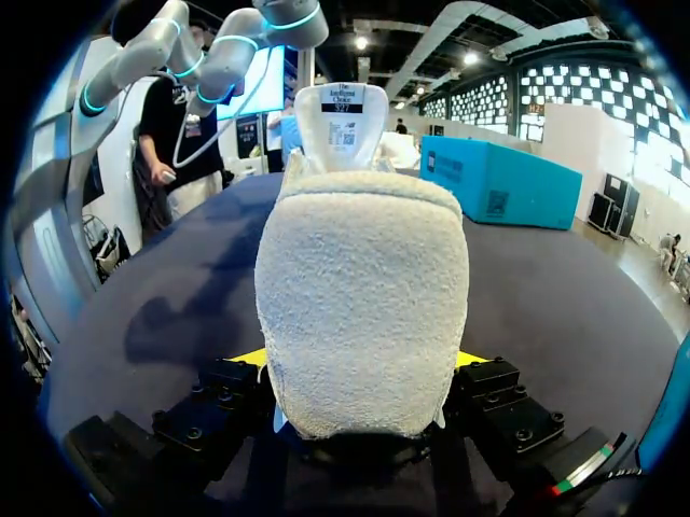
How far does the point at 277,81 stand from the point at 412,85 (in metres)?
6.862

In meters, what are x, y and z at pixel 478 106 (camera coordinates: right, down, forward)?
(3.744, -5.049, 5.166)

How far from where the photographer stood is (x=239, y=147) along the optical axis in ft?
12.378

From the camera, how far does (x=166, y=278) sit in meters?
0.214

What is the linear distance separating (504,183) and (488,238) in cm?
10.9

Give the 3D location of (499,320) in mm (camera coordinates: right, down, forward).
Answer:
(120, 48, 165)

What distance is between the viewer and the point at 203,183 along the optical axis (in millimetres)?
889

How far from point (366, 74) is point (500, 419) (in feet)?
27.207

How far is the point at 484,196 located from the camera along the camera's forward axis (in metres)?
0.324

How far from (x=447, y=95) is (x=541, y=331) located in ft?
27.665

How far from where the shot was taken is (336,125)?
0.514ft

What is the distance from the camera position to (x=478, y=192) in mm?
331

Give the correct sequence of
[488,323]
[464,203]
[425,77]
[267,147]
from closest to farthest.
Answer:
[488,323] < [464,203] < [267,147] < [425,77]

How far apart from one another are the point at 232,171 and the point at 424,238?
4.411 meters

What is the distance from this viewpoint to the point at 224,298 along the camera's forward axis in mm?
189

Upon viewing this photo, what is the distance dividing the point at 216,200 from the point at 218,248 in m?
0.349

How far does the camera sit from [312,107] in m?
0.145

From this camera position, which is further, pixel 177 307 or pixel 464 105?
pixel 464 105

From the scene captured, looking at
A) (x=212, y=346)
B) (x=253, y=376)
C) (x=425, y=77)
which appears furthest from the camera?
(x=425, y=77)

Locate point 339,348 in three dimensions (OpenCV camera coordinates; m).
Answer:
(-0.005, 0.021, 0.055)

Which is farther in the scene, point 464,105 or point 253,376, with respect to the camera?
point 464,105

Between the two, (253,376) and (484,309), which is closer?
(253,376)

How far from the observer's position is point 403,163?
80.59 inches
